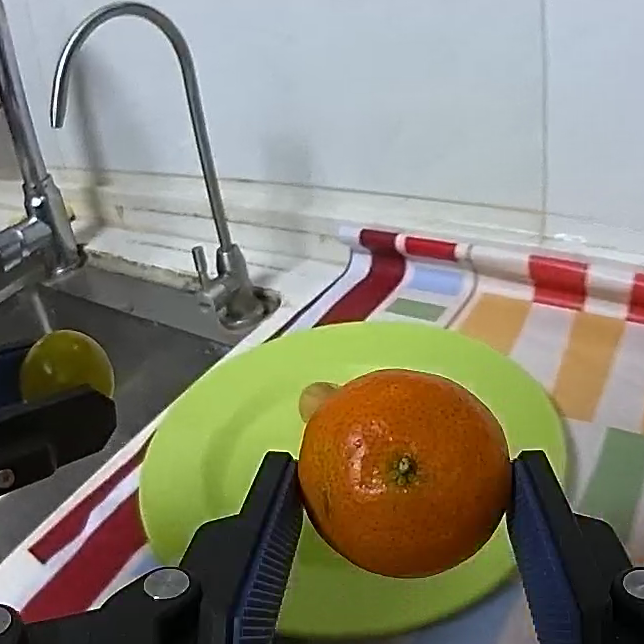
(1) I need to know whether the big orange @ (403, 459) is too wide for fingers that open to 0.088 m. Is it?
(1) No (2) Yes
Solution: 1
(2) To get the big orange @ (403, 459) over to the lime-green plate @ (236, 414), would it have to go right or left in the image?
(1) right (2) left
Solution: 2
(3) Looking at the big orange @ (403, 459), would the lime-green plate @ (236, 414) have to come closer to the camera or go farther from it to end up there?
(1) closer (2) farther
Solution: 1
